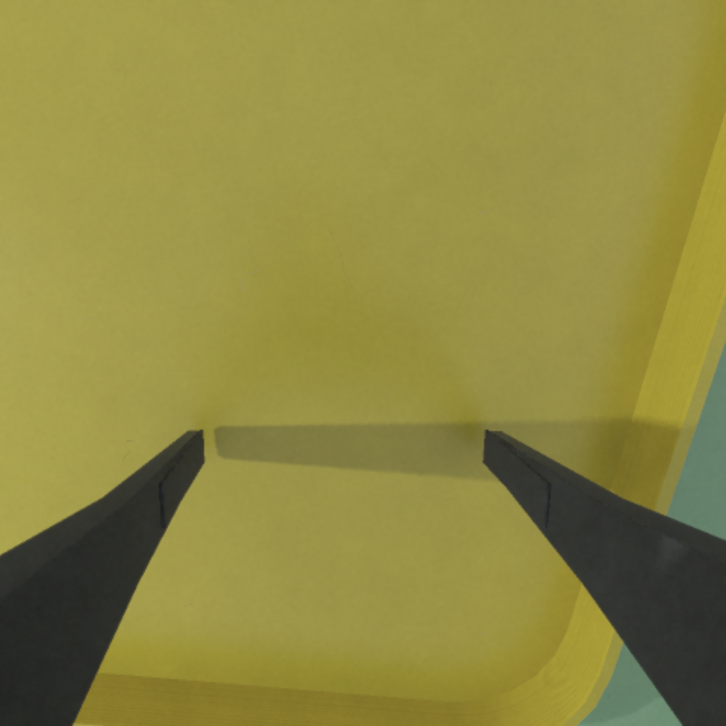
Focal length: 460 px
What left-right and up-down translation of the end effector aligns it with the tray seen at (288, 318), leaving depth alone?
[A] left: 2 cm, down: 4 cm
[B] left: 2 cm, up: 4 cm
B
Is the robot's tool lined up with point (207, 632), allowing 4 cm of error?
[A] No
[B] Yes
A
side-to-side offset of point (587, 474) from fingertips
[A] right: 9 cm
[B] left: 9 cm
A
For the tool to point directly at point (587, 474), does it move up or down in the camera picture?
[A] down
[B] up
A
